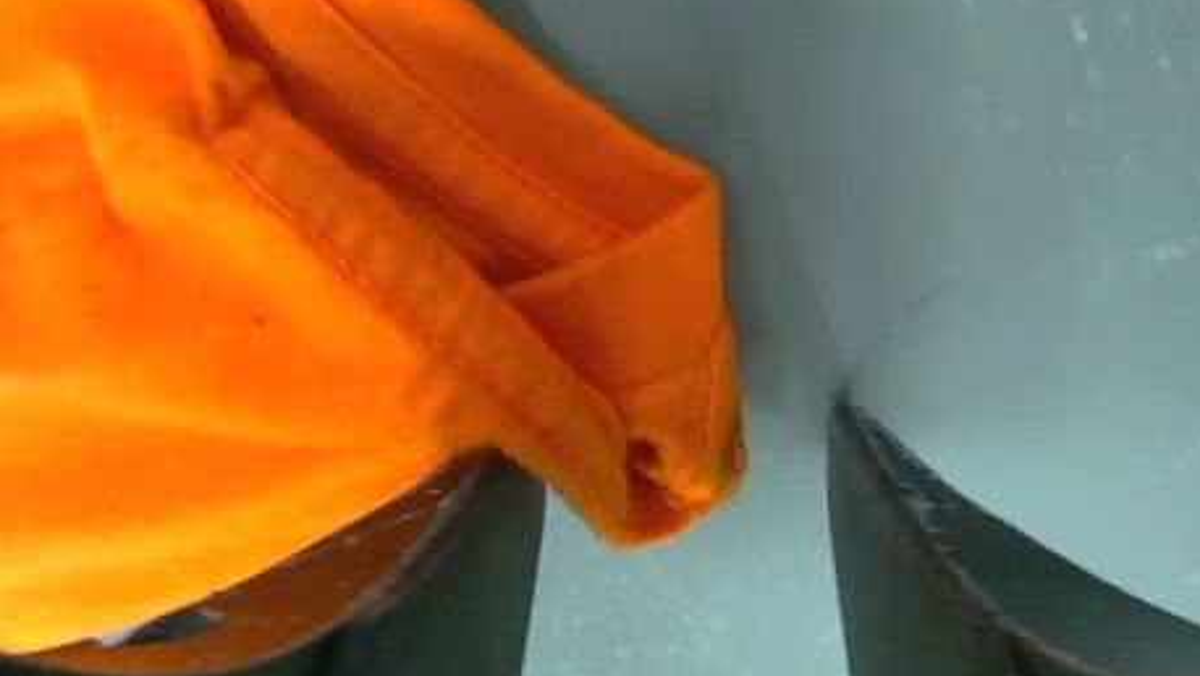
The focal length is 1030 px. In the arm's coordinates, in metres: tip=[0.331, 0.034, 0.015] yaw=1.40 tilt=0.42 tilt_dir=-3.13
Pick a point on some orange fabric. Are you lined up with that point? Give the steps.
Orange fabric: at (252, 239)
Where the gripper would land: (684, 428)
Error right in the image: about -0.054 m
Error up in the image: about 0.032 m
Image right, in the arm's axes = (cos(yaw), sin(yaw)) = (cos(1.40), sin(1.40)) = (0.170, 0.985)
Image up, in the arm's axes = (-sin(yaw), cos(yaw)) = (-0.985, 0.170)
Move = error right * image right + error up * image up = -0.054 * (0.170, 0.985) + 0.032 * (-0.985, 0.170) = (-0.041, -0.048) m
Goal = tip + move = (0.331, 0.034) + (-0.041, -0.048) = (0.290, -0.014) m
Length of the move = sqrt((-0.041)^2 + (-0.048)^2) = 0.063 m
Lined up (within 0.02 m)? 0.063 >= 0.02, so no
